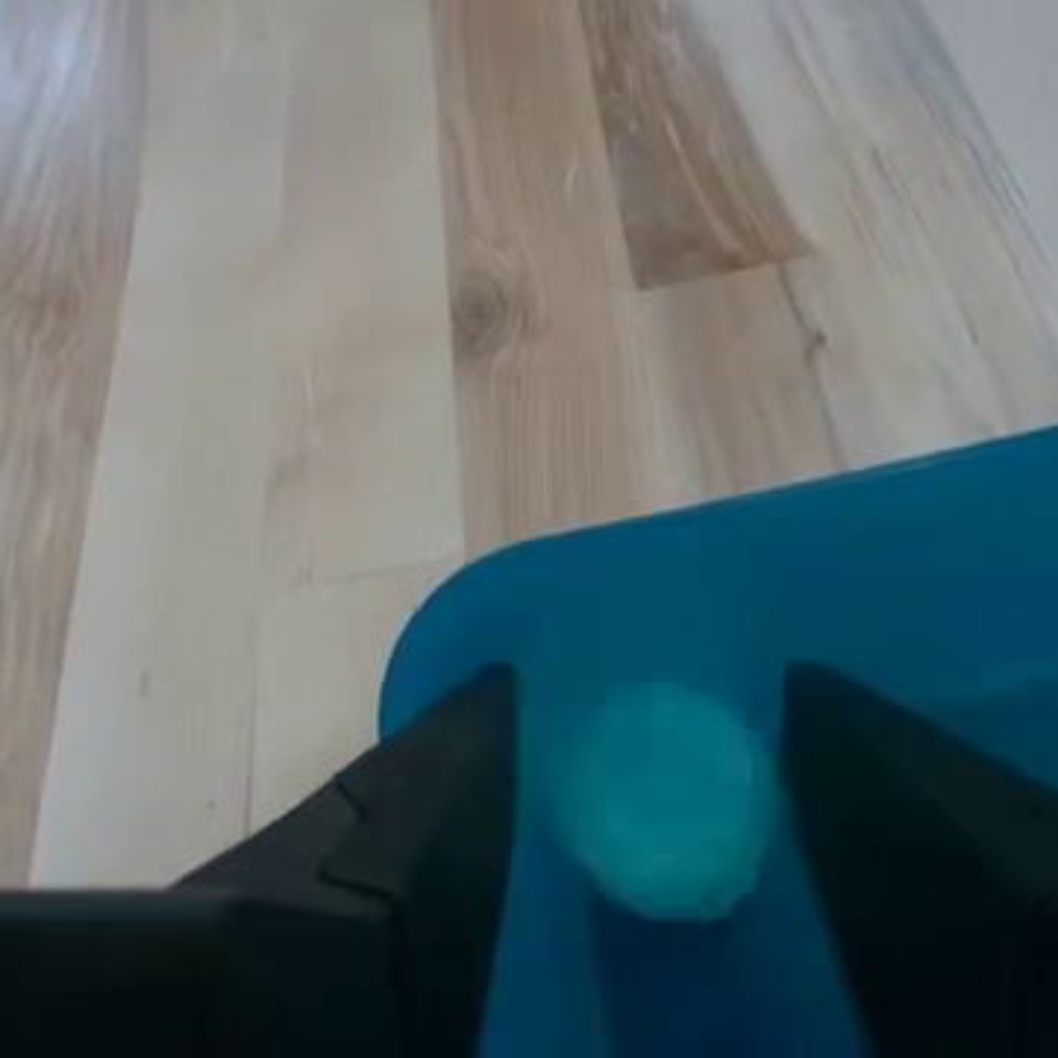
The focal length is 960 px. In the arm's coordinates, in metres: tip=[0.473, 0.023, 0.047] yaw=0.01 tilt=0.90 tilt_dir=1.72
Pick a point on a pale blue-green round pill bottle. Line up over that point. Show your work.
Pale blue-green round pill bottle: at (665, 794)
Going straight down, the gripper lands at: (657, 698)
Error right in the picture: about 0.001 m
Error up in the picture: about -0.012 m
Picture right, in the arm's axes = (cos(yaw), sin(yaw)) = (cos(0.01), sin(0.01)) = (1.000, 0.010)
Picture up, in the arm's axes = (-sin(yaw), cos(yaw)) = (-0.010, 1.000)
Move = error right * picture right + error up * picture up = 0.001 * (1.000, 0.010) + (-0.012) * (-0.010, 1.000) = (0.001, -0.012) m
New position = tip + move = (0.473, 0.023) + (0.001, -0.012) = (0.474, 0.011) m
Length of the move = sqrt(0.001^2 + (-0.012)^2) = 0.012 m
Lined up to begin with (within 0.02 m)? 0.012 < 0.02, so yes
